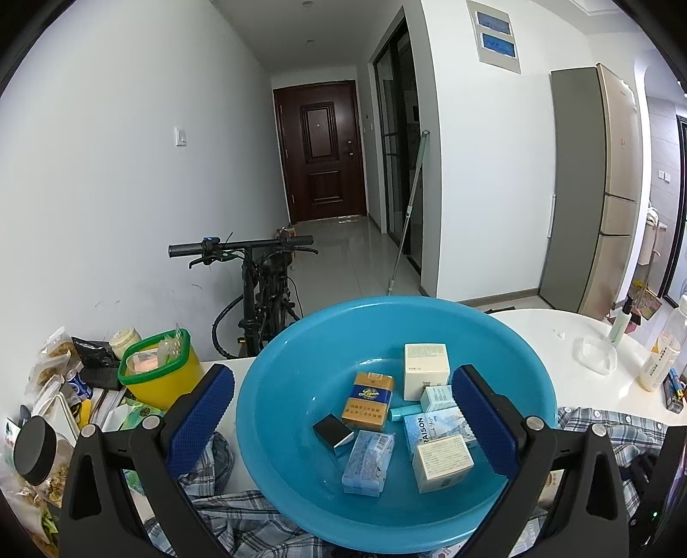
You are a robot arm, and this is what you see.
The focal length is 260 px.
Give me the depth of the spot at pixel [447, 229]. Measure in m. 1.43 m.
What distance is the spot at pixel [262, 199] from the camera at? Measure in m. 2.37 m.
How far back from the lens is the spot at pixel [240, 76]? Measure in m. 1.55 m.
Which of the spot at pixel [455, 229] and the spot at pixel [412, 270] is at the greater distance from the camera? The spot at pixel [412, 270].
Of the spot at pixel [220, 129] and the spot at pixel [262, 334], which lies nearer to the camera? The spot at pixel [262, 334].
How far is the spot at pixel [262, 334] located from the spot at pixel [220, 129]? Measure in m. 1.31 m.
